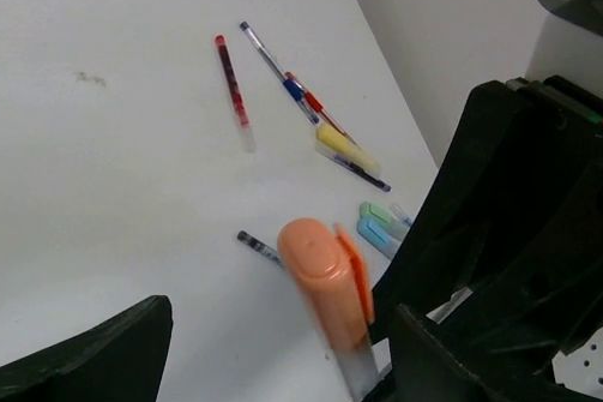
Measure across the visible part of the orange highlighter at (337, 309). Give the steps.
Actual size ≈ 1.7 cm
Endpoints: (316, 320), (370, 293)
Apparent size = √((370 - 316)² + (320 - 293)²) = 60 px
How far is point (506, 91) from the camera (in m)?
0.157
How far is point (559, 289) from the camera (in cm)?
14.7
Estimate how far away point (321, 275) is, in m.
0.112
